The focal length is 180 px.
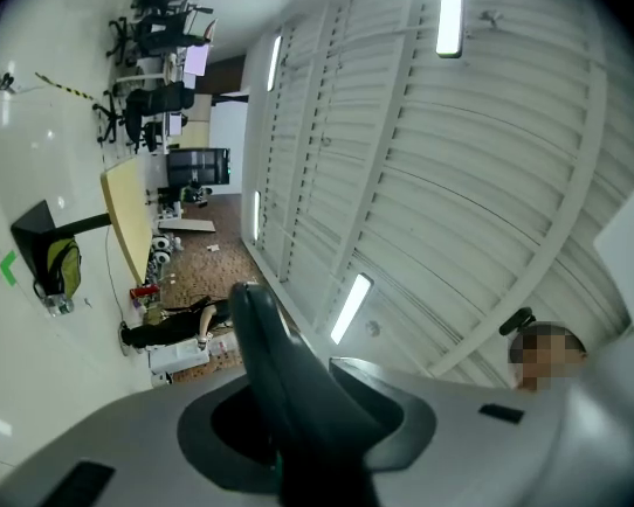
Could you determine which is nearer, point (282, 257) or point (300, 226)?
point (300, 226)

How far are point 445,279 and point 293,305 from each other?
2848 millimetres

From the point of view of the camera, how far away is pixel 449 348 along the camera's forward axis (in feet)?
4.783

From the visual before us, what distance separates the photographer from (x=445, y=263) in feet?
4.966

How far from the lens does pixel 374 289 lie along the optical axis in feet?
7.206

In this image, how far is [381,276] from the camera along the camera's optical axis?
2100 millimetres

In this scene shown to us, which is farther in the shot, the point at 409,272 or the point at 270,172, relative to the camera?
the point at 270,172

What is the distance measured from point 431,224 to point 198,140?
6.789m

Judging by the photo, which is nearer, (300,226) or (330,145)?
(330,145)

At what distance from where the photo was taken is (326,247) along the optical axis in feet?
9.358

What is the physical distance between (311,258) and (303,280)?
60.2 cm

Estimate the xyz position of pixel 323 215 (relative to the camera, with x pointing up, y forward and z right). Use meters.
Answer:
(0.603, 2.802, 0.105)

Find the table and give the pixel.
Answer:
(130, 223)

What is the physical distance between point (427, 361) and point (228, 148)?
10155mm

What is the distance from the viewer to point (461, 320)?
139.1 centimetres

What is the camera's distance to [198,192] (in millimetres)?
3687

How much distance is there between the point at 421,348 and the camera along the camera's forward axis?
1714 millimetres

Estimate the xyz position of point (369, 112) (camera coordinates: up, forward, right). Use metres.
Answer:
(1.699, 1.847, 0.644)
